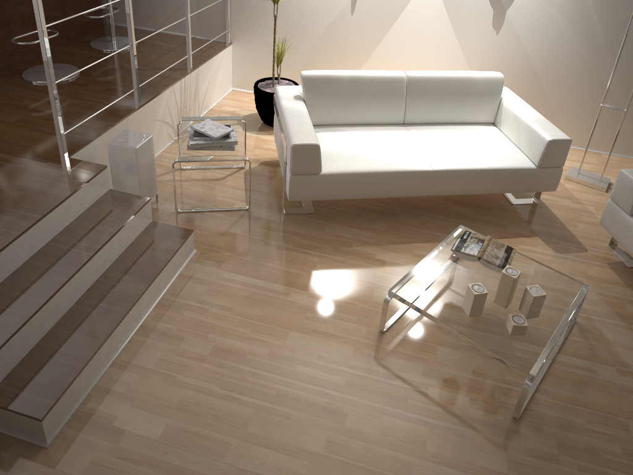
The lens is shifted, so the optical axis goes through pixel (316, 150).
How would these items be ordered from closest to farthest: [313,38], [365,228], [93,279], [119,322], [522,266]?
[119,322], [93,279], [522,266], [365,228], [313,38]

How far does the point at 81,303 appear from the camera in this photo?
2.46m

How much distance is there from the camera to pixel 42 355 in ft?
7.21

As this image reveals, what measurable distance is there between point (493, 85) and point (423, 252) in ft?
4.57

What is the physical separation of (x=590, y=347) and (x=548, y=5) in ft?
8.45

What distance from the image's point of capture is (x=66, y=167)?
2.89 meters

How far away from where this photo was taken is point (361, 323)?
8.76 feet

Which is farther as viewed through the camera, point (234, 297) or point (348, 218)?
point (348, 218)

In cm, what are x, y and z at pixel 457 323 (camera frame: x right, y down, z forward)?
(62, 76, 237)

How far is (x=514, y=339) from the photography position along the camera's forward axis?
2.31 metres

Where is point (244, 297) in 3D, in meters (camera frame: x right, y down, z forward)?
(-0.37, 0.75, 2.77)

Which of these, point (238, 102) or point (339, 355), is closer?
point (339, 355)

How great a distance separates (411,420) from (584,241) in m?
1.83

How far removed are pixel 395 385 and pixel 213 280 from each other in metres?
1.07

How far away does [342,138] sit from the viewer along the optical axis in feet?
11.6

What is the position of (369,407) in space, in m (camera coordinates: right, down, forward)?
(0.22, 1.07, 2.26)

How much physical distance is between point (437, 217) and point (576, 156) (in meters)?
1.67

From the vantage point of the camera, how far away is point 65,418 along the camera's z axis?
6.91ft

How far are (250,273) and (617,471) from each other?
6.02 feet

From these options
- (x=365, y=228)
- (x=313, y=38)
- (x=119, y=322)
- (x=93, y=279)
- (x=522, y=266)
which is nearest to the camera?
(x=119, y=322)

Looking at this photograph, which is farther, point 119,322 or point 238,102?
point 238,102

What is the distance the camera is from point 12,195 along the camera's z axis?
2.64 metres

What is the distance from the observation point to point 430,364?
248cm
